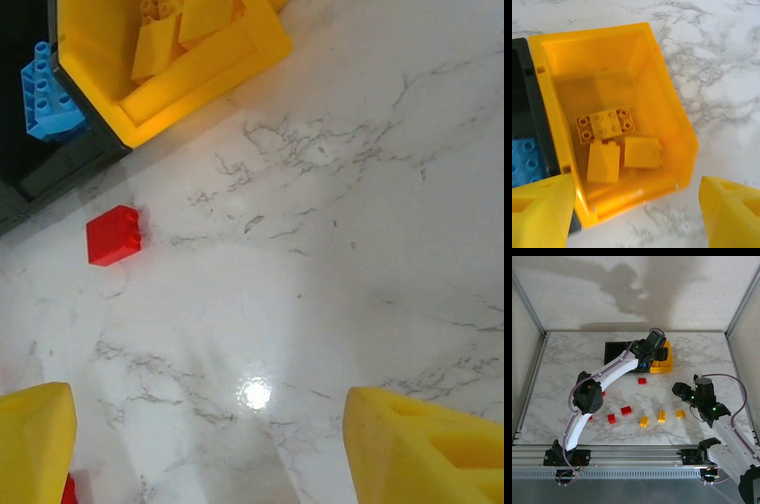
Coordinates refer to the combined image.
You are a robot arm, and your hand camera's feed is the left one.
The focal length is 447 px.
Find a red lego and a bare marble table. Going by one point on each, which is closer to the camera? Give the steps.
Red lego: at (115, 236), depth ≈ 30.2 cm
Bare marble table: at (411, 244), depth ≈ 19.8 cm
Compare the depths: 19.8 < 30.2
Closer: bare marble table
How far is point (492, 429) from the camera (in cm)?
7.0
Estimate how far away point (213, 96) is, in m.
0.257
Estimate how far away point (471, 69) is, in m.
0.197
